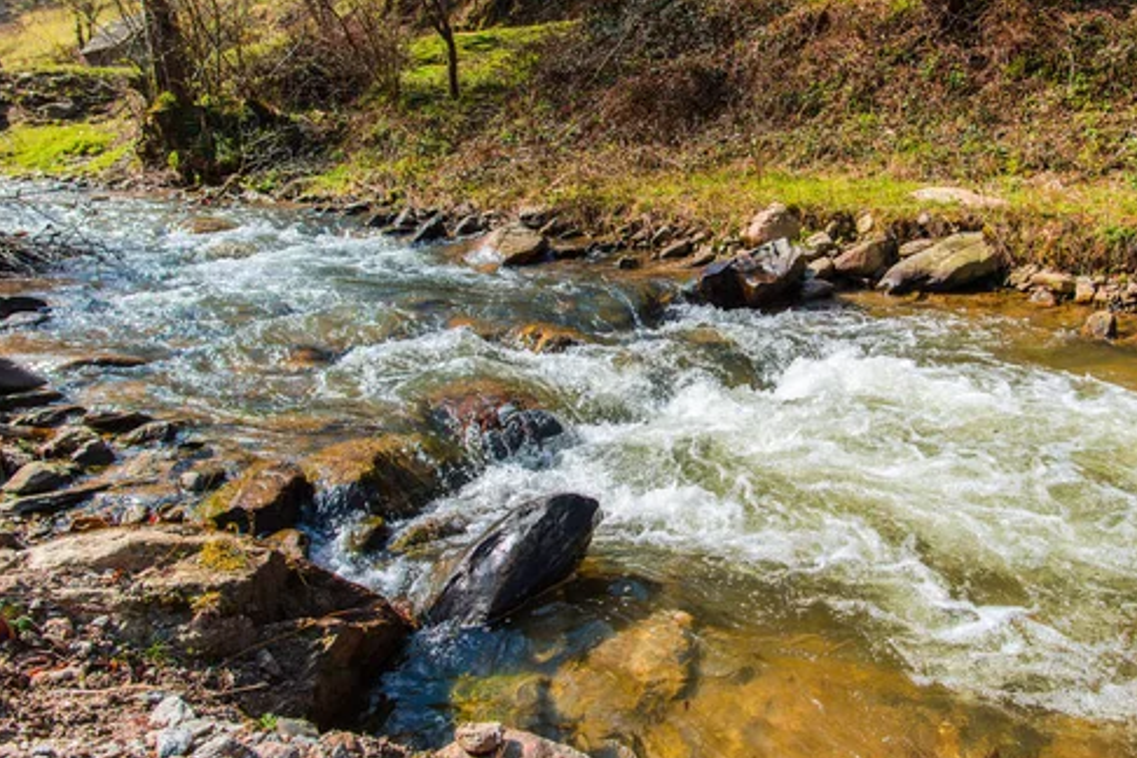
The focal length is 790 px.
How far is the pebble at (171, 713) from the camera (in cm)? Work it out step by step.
Edge pixels: (149, 721), (191, 707)
Real size ~ 14.8 cm
Apparent size = sqrt((191 - 149)**2 + (721 - 707)**2) = 44 px
Distance = focal length * real size / apparent size = 790 * 14.8 / 44 = 265.7 cm
